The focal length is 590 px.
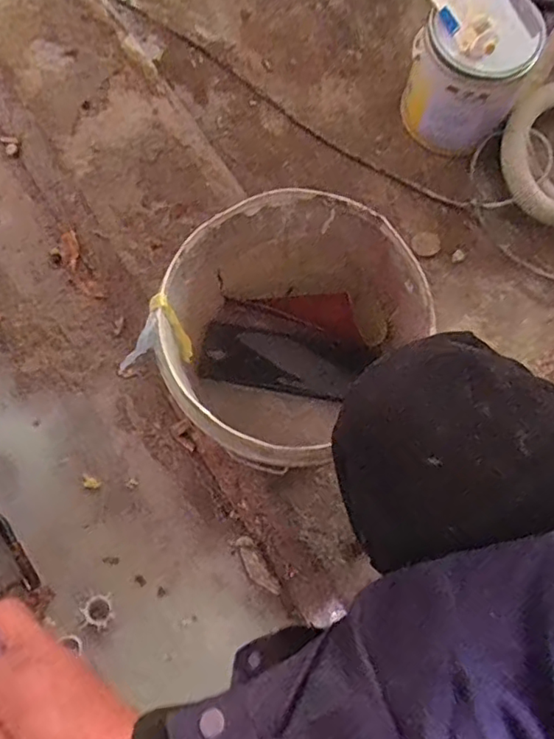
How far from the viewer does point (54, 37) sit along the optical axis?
0.948 meters

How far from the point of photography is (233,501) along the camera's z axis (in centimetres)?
77.7

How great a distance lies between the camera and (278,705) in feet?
1.055

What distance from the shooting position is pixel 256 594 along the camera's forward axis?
75.4cm

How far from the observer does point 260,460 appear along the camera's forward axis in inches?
21.10

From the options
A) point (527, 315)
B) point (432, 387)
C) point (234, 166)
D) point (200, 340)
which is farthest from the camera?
point (234, 166)

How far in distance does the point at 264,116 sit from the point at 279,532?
0.647 meters

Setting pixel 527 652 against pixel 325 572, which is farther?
pixel 325 572

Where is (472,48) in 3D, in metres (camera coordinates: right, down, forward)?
(0.262, -0.430, 0.807)

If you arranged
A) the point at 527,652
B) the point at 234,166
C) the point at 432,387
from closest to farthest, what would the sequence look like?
1. the point at 527,652
2. the point at 432,387
3. the point at 234,166

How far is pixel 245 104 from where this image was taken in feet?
3.167

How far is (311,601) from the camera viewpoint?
738 millimetres

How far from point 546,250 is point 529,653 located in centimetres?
69.0

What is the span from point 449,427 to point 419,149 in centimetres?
72.8

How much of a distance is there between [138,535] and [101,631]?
0.125 meters

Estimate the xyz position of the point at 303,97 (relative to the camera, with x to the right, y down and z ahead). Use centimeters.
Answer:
(4.3, -44.9, 98.6)

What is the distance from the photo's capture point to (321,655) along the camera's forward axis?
0.333 metres

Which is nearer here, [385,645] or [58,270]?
[385,645]

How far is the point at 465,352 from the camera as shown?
1.262 ft

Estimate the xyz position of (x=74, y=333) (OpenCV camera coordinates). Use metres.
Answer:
(-0.294, -0.052, 0.852)

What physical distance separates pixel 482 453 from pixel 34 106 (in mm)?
892

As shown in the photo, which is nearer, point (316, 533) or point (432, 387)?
point (432, 387)

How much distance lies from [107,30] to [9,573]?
844mm
